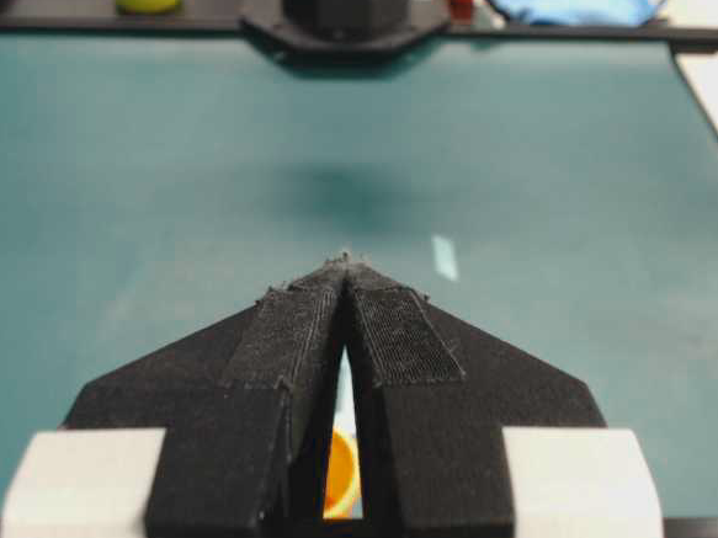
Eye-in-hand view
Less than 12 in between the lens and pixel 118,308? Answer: No.
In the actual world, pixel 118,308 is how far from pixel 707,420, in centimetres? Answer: 36.1 cm
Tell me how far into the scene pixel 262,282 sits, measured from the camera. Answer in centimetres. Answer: It's about 52.1 cm away.
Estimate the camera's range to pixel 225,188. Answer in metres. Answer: 0.599 m from the camera.
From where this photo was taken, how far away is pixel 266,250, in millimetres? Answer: 546 mm, roughly.
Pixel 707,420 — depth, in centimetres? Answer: Around 45.3 cm.
